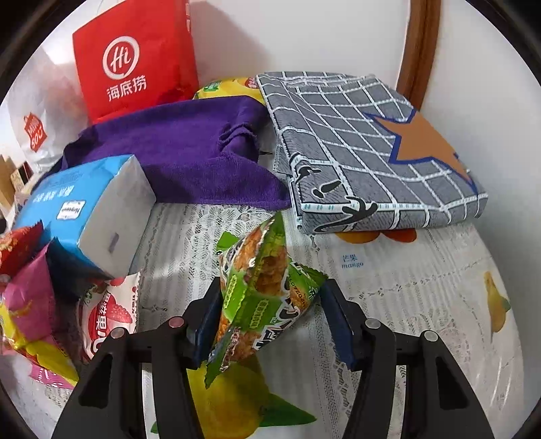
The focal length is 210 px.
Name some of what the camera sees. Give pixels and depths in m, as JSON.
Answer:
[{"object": "green snack packet", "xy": [260, 290], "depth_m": 0.075}]

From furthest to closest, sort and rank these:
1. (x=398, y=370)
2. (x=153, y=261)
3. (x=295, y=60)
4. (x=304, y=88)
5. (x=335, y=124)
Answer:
(x=295, y=60) → (x=304, y=88) → (x=335, y=124) → (x=153, y=261) → (x=398, y=370)

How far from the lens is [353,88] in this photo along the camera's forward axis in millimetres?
279

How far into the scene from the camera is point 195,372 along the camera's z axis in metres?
0.09

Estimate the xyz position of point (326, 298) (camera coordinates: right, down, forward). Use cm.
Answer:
(2.6, 3.4, 9.8)

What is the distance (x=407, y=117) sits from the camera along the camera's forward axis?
245 mm

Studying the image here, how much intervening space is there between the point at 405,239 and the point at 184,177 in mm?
188

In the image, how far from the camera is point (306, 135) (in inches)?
6.43

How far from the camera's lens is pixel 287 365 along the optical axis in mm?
95

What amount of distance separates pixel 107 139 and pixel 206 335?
0.40m

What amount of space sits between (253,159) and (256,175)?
36 millimetres

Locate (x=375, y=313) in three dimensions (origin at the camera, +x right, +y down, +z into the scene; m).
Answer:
(0.063, 0.052, 0.112)

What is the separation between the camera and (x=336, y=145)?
0.18 metres

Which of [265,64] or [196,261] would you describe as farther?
[265,64]

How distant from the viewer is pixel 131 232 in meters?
0.13

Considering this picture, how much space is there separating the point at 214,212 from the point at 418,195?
0.18m

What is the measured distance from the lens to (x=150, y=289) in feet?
0.39

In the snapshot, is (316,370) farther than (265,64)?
No
